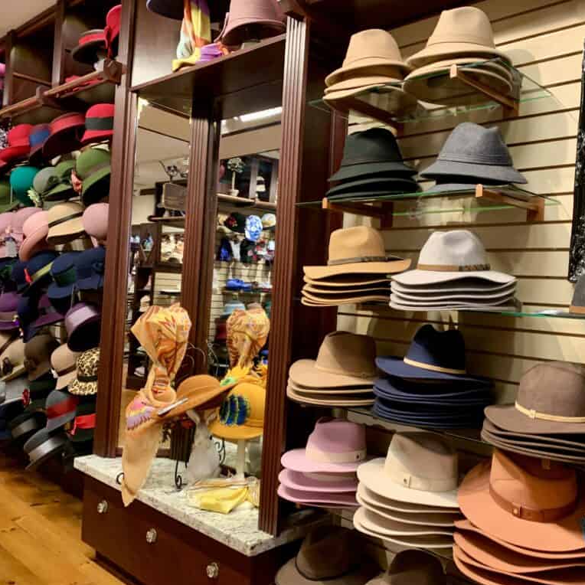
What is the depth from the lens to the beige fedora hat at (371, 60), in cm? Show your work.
Edge pixels: (325, 79), (407, 70)
Physical size parallel to the image plane ≈ 29.0 cm
Size in the image = √((407 − 325)² + (79 − 70)²) = 82 px
Focal length ≈ 580 px
Depth = focal length × physical size ÷ size in the image = 580 × 29.0 ÷ 82 = 205.1 cm
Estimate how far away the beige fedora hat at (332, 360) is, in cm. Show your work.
Edge pixels: (289, 369), (376, 369)
Physical size parallel to the image plane ≈ 31.4 cm
Size in the image = 376 − 289 = 87 px
Depth = focal length × physical size ÷ size in the image = 580 × 31.4 ÷ 87 = 209.3 cm
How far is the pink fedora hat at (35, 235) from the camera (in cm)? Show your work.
Edge pixels: (36, 211), (28, 260)
Physical size parallel to the image plane ≈ 31.6 cm
Size in the image = √((36 − 28)² + (260 − 211)²) = 50 px
Depth = focal length × physical size ÷ size in the image = 580 × 31.6 ÷ 50 = 366.6 cm
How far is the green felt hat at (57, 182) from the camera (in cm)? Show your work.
Edge pixels: (60, 161), (59, 201)
Physical size parallel to the image plane ≈ 25.3 cm
Size in the image = √((60 − 59)² + (201 − 161)²) = 40 px
Depth = focal length × physical size ÷ size in the image = 580 × 25.3 ÷ 40 = 366.9 cm
